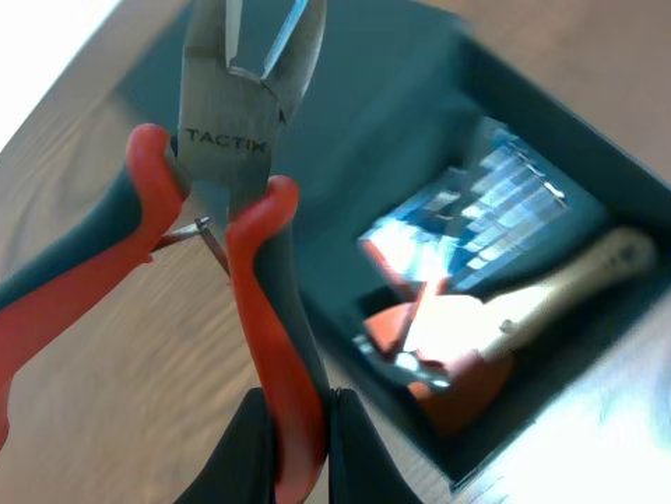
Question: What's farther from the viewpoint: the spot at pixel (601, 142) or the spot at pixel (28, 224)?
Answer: spot at pixel (28, 224)

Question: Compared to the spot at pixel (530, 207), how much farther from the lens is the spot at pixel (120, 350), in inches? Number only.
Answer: 2.3

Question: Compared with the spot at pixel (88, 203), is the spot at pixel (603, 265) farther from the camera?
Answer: No

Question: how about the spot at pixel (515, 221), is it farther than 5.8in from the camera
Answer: Yes

